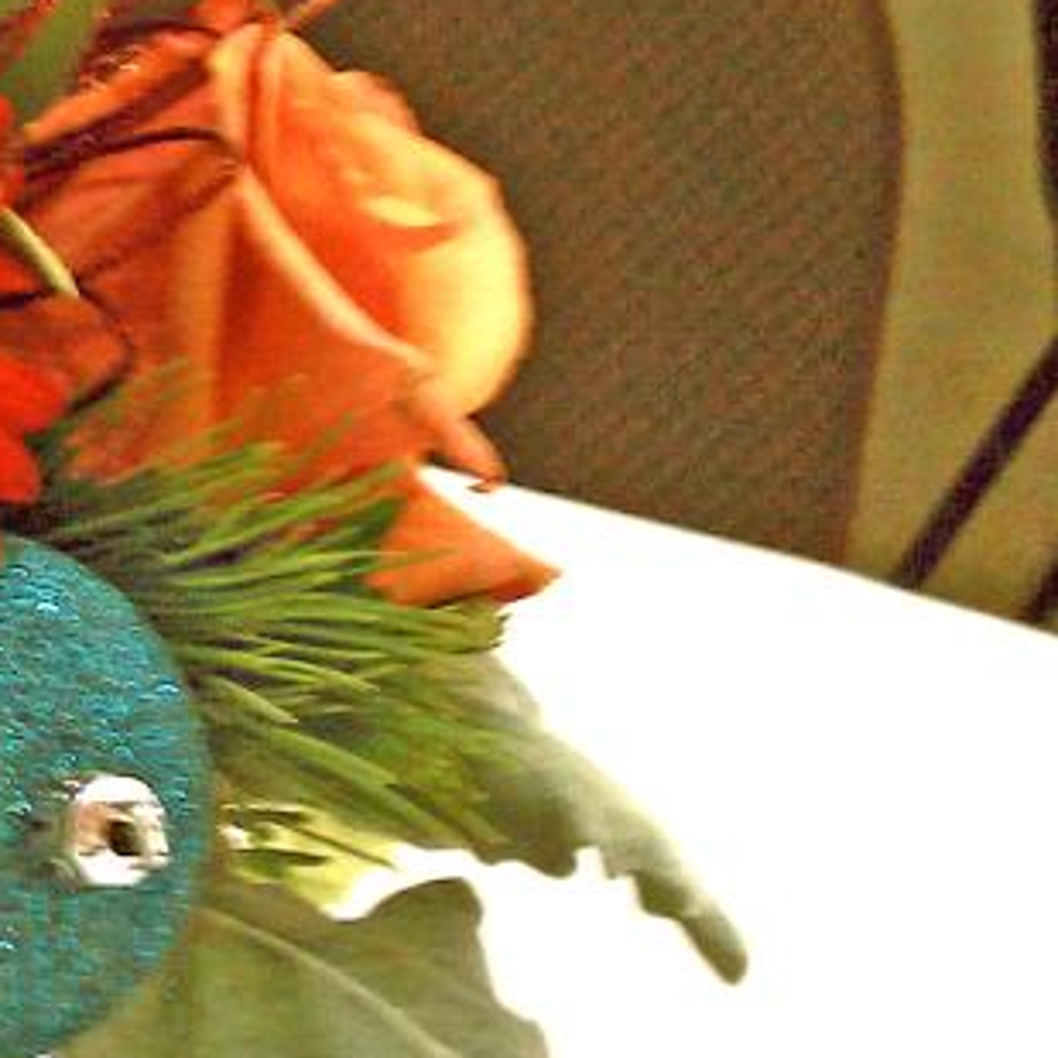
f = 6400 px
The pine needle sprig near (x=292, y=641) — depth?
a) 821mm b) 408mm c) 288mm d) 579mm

a)

